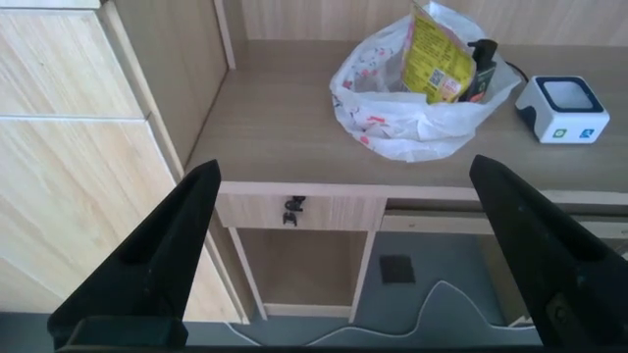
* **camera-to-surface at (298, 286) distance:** 93.1 cm
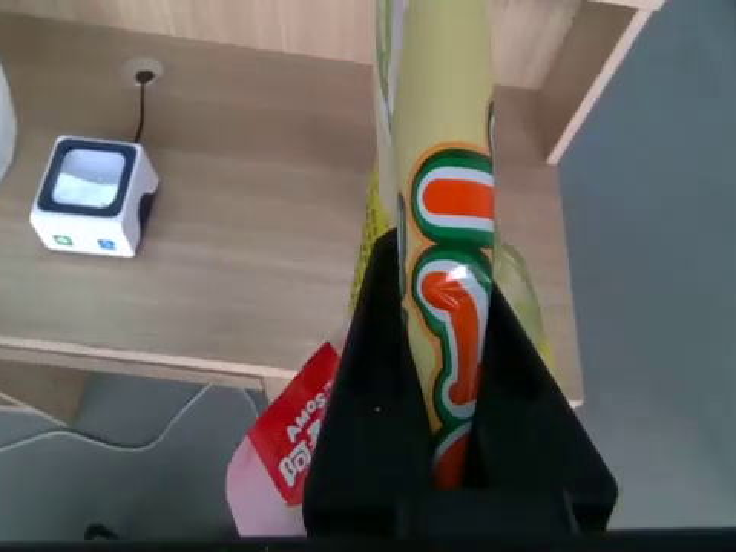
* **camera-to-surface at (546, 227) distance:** 62.7 cm
